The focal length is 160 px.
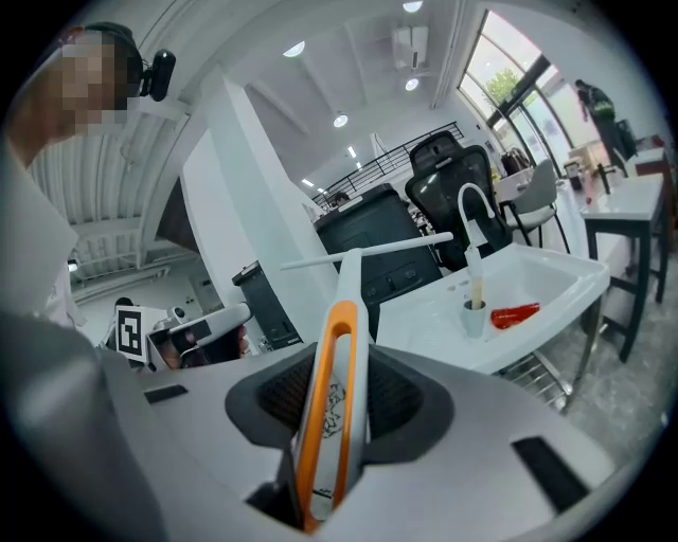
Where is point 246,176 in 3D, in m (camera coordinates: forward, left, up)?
(0.568, 0.397, 0.388)

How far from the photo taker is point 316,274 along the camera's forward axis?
1.986ft

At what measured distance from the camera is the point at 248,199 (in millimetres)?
585

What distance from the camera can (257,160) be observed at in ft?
1.82

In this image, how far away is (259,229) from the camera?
1.963ft

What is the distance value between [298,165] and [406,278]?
6.06 meters

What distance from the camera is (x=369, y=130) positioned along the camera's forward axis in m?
4.42

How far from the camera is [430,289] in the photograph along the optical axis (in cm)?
62.7

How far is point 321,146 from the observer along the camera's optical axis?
4.75 m

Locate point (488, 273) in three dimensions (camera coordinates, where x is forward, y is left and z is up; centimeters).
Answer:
(49.1, -58.0, -2.3)

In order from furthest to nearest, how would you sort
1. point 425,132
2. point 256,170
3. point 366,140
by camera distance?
point 366,140 → point 425,132 → point 256,170

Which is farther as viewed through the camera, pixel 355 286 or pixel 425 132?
pixel 425 132

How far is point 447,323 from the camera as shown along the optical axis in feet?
1.50

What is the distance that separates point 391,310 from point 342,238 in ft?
1.40

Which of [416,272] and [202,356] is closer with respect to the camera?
[202,356]

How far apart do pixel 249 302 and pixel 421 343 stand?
1099mm

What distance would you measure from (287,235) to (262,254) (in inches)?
5.88
